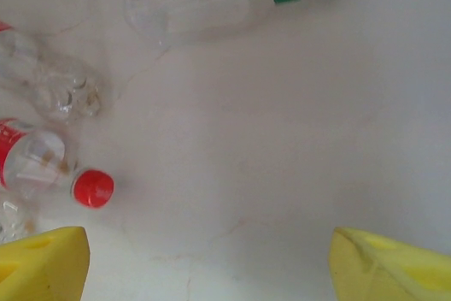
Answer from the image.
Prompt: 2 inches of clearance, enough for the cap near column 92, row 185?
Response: yes

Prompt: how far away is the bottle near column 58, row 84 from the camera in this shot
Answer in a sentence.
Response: The bottle near column 58, row 84 is at a depth of 11.4 inches.

